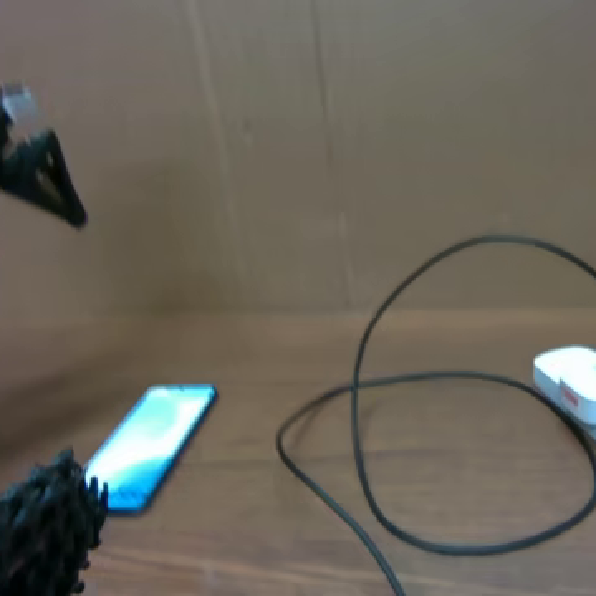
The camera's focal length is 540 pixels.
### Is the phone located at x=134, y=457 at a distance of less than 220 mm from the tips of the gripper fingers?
nope

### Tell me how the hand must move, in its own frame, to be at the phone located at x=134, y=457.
left by 205 mm, down by 246 mm, forward by 287 mm

